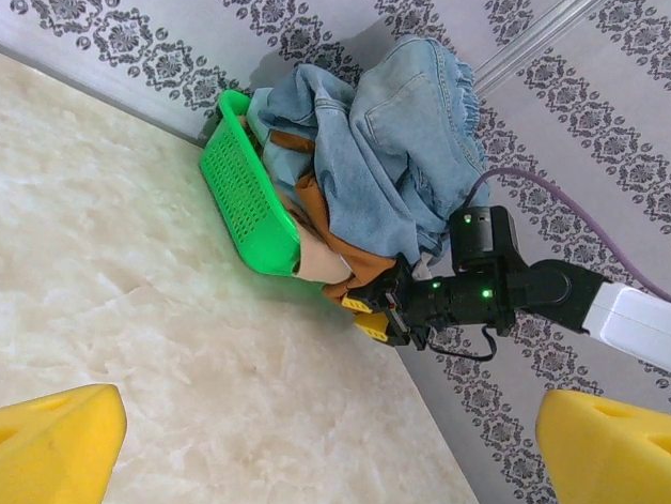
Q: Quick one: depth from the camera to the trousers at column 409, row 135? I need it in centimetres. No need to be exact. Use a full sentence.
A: The trousers at column 409, row 135 lies at roughly 45 cm from the camera.
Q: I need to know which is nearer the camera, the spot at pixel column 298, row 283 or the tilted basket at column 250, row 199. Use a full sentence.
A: Comparing how far the spot at pixel column 298, row 283 and the tilted basket at column 250, row 199 are from the camera, the nearer is the tilted basket at column 250, row 199.
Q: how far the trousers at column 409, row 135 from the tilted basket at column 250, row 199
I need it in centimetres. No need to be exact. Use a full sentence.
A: The actual distance between the trousers at column 409, row 135 and the tilted basket at column 250, row 199 is close to 19 cm.
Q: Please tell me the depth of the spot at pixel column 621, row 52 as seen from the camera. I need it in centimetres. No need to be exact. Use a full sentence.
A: The camera is separated from the spot at pixel column 621, row 52 by 68 cm.
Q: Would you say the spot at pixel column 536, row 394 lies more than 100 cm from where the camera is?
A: No.
